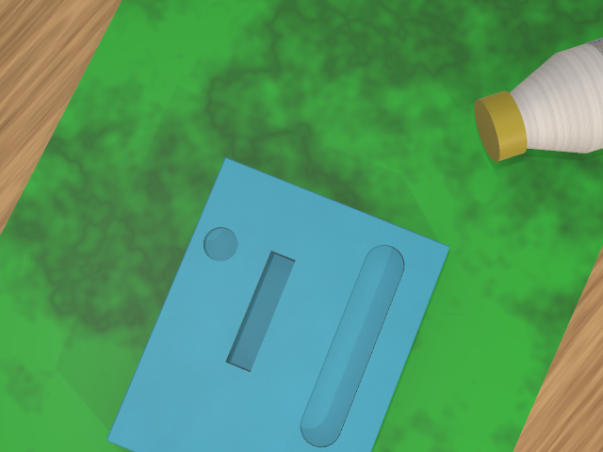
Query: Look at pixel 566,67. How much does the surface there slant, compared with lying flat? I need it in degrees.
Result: 41
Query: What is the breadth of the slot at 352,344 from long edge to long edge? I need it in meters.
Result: 0.019
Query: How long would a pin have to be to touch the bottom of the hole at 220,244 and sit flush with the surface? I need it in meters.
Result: 0.005
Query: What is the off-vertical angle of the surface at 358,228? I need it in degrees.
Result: 90
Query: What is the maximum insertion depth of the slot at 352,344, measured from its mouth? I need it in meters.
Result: 0.004
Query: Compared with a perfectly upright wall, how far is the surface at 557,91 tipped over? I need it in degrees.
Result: 65
